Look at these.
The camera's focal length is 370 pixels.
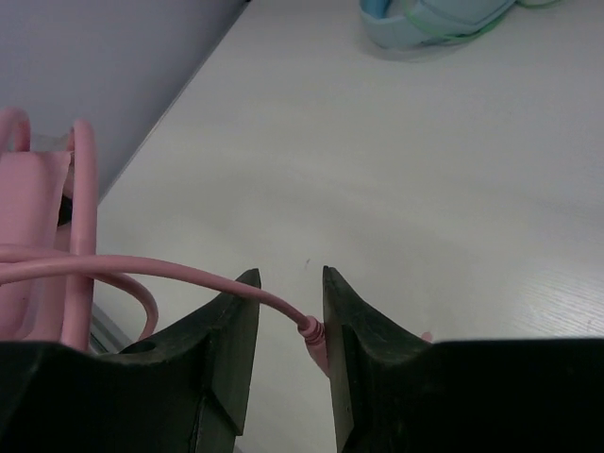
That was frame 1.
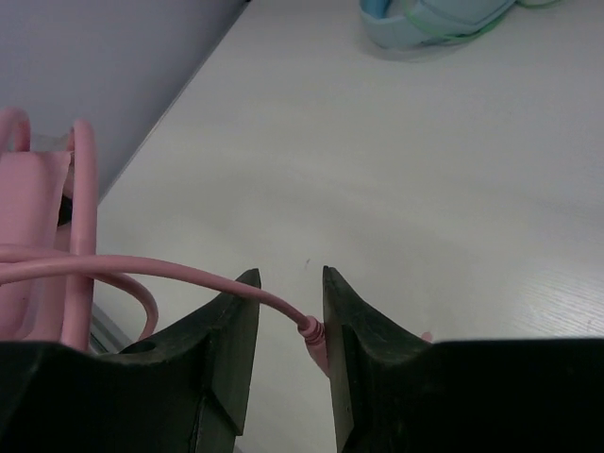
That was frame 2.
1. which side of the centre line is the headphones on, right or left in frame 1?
right
